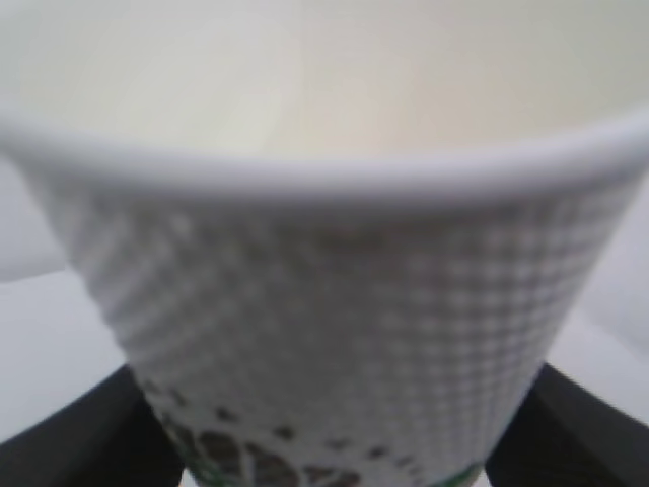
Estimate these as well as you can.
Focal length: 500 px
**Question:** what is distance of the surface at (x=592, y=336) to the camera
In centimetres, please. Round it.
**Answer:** 39 cm

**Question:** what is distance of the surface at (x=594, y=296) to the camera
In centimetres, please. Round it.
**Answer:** 43 cm

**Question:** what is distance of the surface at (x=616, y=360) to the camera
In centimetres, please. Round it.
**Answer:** 36 cm

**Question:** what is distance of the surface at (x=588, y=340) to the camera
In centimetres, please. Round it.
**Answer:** 38 cm

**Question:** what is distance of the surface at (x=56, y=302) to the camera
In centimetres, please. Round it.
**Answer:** 38 cm

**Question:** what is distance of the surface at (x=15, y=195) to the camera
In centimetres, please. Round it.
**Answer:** 38 cm

